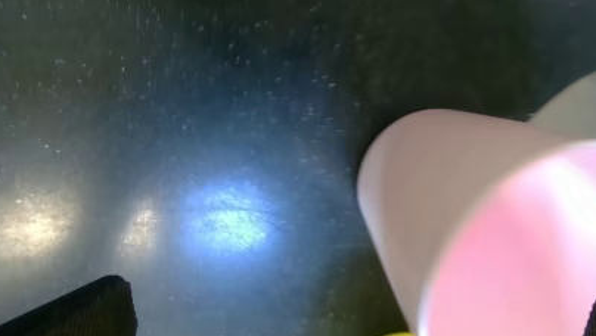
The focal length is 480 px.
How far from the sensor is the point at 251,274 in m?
0.186

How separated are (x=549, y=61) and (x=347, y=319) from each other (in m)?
0.136

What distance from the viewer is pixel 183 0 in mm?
152

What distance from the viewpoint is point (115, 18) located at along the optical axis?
15.0 cm

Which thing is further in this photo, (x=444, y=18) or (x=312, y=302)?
(x=312, y=302)

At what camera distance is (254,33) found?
0.160 m

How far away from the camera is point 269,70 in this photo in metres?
0.165

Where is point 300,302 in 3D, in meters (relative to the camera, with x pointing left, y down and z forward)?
(-0.001, 0.055, 0.194)

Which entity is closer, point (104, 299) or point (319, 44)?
point (104, 299)

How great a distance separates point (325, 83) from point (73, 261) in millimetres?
107

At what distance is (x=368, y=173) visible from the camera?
172 mm

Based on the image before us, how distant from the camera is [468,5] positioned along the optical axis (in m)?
0.173

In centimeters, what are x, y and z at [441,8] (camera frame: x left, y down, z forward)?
(-5.3, -5.8, 17.1)

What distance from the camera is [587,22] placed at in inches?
7.27

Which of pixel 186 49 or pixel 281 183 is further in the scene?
pixel 281 183

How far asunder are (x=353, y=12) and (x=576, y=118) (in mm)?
114
